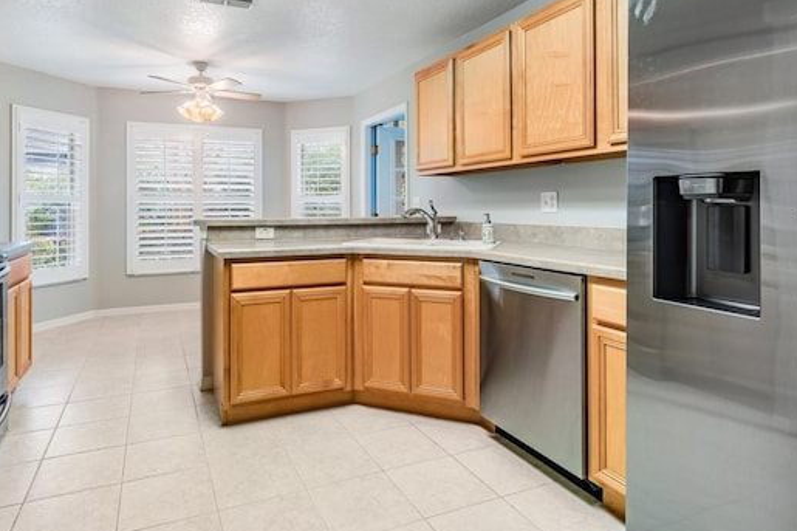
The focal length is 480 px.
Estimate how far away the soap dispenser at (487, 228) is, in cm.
293.0
